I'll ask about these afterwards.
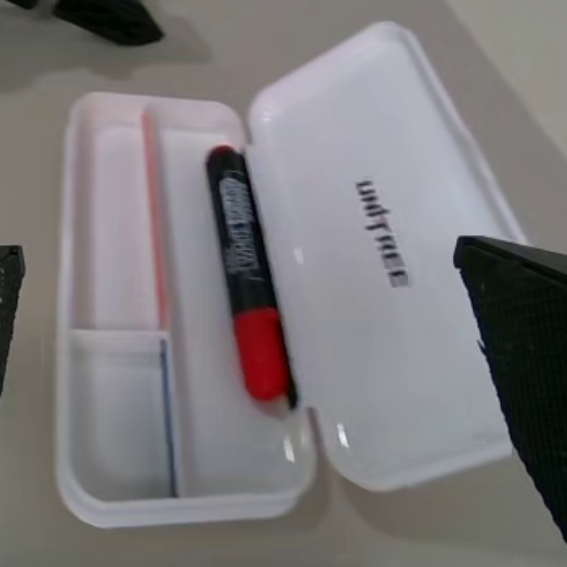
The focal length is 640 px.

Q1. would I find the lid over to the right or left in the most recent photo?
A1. Right.

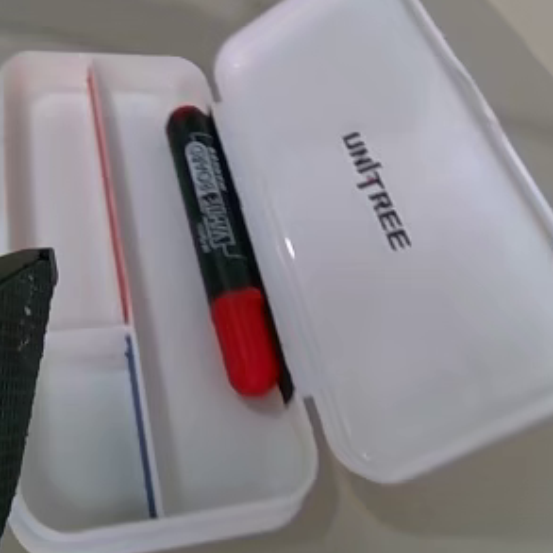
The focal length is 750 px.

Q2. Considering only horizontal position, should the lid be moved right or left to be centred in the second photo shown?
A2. Left.

